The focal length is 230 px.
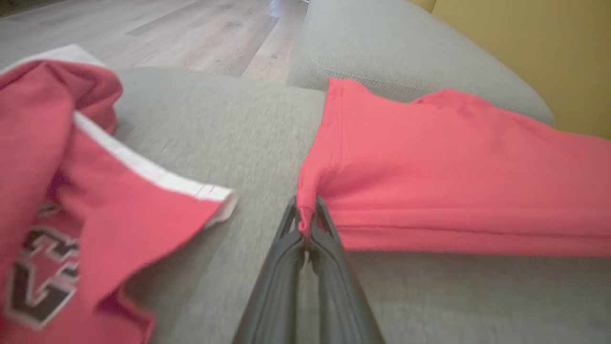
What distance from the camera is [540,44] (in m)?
0.555

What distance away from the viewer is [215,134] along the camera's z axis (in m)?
0.174

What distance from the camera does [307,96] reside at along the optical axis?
0.793 ft

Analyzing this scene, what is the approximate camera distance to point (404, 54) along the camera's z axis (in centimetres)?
45.1

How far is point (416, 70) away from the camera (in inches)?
16.83

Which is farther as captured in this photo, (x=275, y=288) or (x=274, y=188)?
(x=274, y=188)

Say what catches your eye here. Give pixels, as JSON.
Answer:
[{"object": "red cloth", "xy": [429, 181]}]

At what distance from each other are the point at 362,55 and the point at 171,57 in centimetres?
106.8

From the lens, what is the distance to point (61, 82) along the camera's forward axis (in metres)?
0.129

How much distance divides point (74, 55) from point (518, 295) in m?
0.295

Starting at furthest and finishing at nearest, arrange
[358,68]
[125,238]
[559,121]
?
[559,121] → [358,68] → [125,238]

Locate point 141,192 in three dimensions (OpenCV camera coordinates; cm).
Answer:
(-8.4, 0.5, 11.8)

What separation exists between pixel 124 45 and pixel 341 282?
1.558 meters

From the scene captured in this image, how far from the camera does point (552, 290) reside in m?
0.117

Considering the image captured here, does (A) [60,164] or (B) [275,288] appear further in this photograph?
(A) [60,164]

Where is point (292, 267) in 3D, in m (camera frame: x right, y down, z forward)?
(-0.004, 0.026, 0.069)

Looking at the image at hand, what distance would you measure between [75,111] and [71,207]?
2.73 inches

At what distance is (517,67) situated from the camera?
61.4 cm
